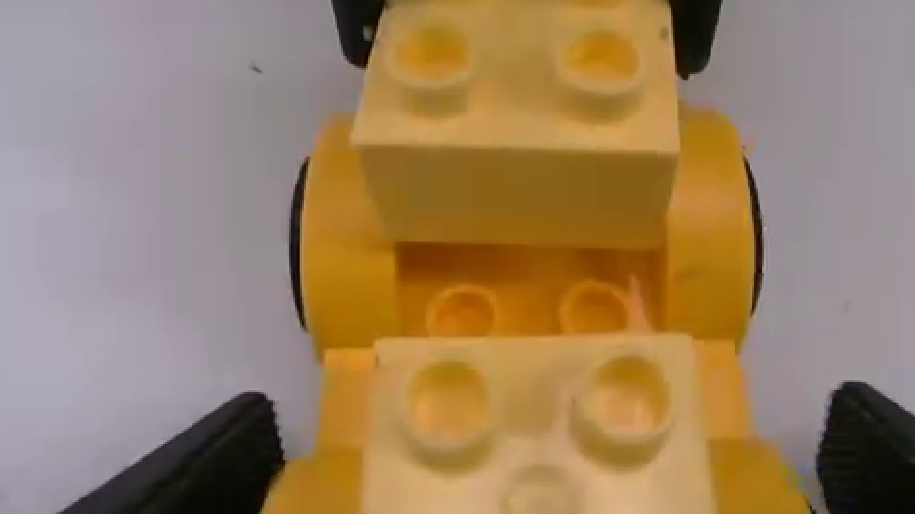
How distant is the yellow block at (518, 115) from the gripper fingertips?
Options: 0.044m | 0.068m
0.044m
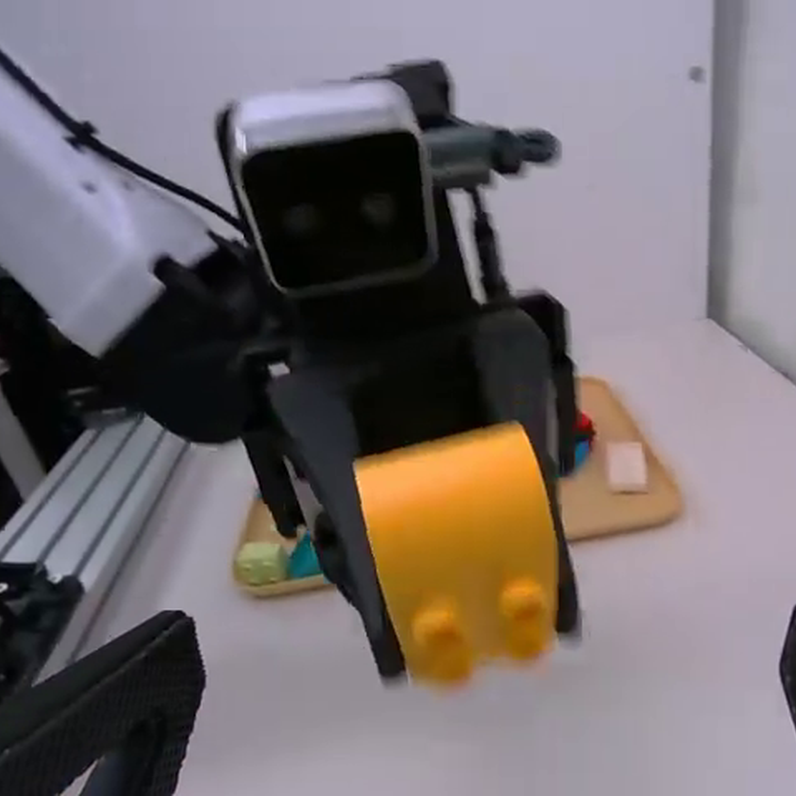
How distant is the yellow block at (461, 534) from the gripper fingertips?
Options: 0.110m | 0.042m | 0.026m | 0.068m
0.026m
